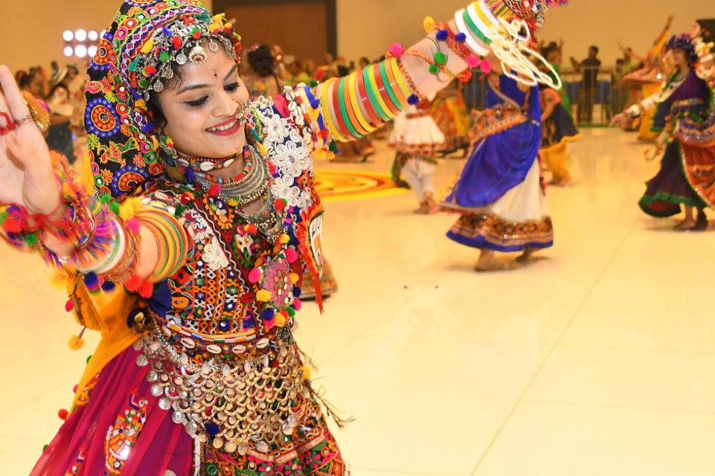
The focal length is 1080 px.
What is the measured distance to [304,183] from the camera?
183 cm

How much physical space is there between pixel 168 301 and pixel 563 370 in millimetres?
2930

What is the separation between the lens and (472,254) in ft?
22.8

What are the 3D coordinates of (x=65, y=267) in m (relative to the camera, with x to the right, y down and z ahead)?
(-0.40, 0.04, 1.47)

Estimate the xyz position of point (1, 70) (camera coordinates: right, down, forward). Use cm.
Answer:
(-44, -21, 130)

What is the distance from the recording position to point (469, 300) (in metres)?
5.65

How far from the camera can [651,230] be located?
300 inches

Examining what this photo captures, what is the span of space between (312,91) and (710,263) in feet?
16.4

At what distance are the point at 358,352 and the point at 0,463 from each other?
172 cm

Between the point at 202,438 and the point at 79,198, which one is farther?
the point at 202,438

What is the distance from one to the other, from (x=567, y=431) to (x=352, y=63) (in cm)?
1569

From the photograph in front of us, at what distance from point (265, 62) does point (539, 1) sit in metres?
5.17

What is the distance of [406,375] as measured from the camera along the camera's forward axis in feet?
14.2

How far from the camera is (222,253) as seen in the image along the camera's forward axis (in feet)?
5.59

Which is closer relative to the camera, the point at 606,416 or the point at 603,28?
the point at 606,416

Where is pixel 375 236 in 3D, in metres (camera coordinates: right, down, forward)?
(0.12, -0.01, 7.62)

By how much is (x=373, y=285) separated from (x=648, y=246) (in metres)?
2.03

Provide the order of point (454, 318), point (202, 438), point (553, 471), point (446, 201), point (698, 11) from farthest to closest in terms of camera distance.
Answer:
point (698, 11) → point (446, 201) → point (454, 318) → point (553, 471) → point (202, 438)

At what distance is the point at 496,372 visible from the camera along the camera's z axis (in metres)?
4.37

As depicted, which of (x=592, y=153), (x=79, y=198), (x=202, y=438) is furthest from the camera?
(x=592, y=153)

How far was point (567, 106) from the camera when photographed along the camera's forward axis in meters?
10.3

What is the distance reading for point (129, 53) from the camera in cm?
164

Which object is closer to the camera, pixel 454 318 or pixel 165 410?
pixel 165 410
